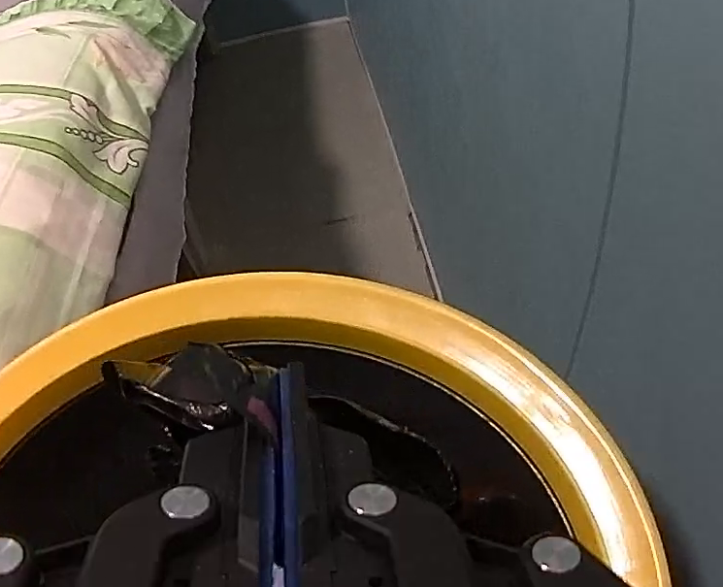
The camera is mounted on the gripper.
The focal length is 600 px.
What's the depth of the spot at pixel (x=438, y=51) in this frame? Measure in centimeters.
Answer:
About 58.0 cm.
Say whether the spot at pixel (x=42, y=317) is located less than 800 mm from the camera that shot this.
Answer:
yes
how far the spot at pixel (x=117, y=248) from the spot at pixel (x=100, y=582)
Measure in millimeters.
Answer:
Straight line: 404 mm.
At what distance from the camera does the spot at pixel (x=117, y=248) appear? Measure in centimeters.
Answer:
The depth is 42.8 cm.
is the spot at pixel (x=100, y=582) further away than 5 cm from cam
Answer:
yes
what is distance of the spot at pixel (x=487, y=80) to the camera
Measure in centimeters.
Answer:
It's about 43.0 cm away.
